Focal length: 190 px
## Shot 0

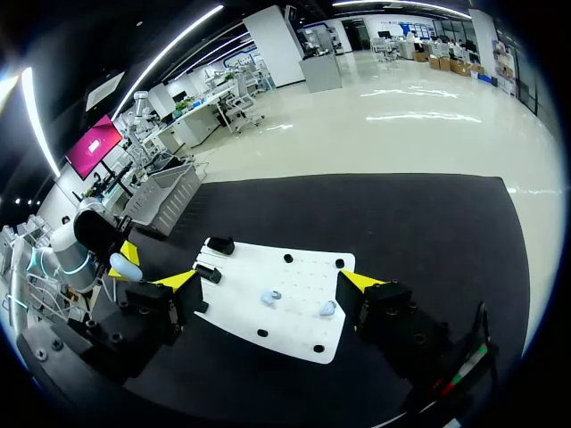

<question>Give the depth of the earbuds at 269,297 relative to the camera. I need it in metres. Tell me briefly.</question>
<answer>Around 0.24 meters.</answer>
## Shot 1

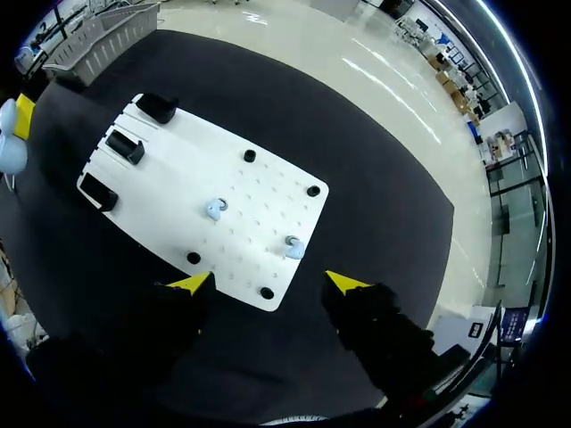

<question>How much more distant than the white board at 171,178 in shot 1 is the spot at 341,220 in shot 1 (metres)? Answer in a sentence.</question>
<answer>The spot at 341,220 in shot 1 sits 0.04 meters further back.</answer>
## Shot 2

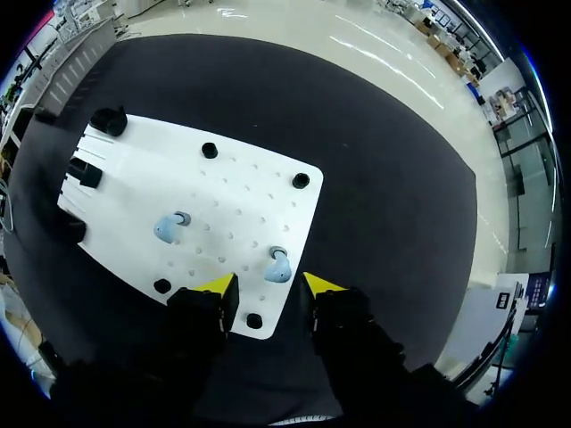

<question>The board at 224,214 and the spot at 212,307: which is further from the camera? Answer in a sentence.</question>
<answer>That's the board at 224,214.</answer>
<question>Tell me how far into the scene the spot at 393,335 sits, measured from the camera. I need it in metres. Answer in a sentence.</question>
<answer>I'd estimate 0.15 meters.</answer>
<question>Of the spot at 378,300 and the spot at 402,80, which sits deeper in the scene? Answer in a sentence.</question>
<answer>The spot at 402,80, it's more distant.</answer>
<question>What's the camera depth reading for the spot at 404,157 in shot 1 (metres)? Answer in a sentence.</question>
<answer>It's 0.28 meters away.</answer>
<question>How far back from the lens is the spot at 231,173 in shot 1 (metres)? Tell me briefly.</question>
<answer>0.19 meters, roughly.</answer>
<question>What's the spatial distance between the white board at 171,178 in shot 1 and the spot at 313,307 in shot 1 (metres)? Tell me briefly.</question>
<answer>Estimated: 0.21 meters.</answer>
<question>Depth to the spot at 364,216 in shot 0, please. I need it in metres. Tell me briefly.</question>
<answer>Depth: 0.28 meters.</answer>
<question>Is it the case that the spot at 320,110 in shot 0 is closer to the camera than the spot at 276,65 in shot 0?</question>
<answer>yes</answer>
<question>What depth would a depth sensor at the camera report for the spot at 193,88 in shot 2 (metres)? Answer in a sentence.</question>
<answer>I'd say 0.16 meters.</answer>
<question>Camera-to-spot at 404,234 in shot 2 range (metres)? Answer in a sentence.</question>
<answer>I'd say 0.17 meters.</answer>
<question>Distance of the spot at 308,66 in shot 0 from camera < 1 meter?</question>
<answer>no</answer>
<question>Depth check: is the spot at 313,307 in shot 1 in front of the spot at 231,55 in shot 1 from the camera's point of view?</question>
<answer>yes</answer>
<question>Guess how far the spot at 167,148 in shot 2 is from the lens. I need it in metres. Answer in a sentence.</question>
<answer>It's about 0.15 meters away.</answer>
